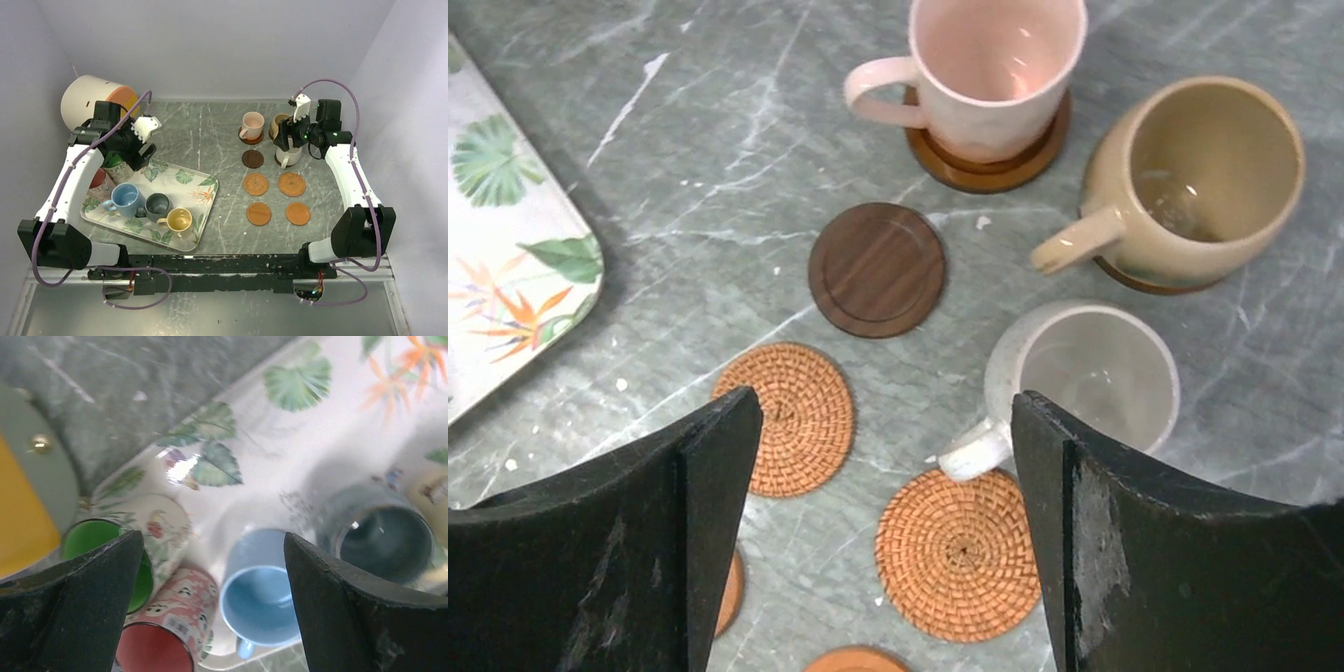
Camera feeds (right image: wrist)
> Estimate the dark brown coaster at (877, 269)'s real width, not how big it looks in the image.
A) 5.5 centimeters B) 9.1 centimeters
B) 9.1 centimeters
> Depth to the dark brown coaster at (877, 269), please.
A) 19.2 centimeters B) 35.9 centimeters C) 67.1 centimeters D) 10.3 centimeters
B) 35.9 centimeters
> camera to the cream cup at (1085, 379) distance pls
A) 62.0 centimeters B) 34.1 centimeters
B) 34.1 centimeters
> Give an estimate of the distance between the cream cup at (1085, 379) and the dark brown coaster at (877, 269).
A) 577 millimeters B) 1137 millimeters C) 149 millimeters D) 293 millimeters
C) 149 millimeters
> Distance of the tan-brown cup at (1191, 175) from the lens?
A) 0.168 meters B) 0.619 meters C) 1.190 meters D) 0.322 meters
D) 0.322 meters
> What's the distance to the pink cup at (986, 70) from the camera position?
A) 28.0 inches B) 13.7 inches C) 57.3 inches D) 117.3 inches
B) 13.7 inches
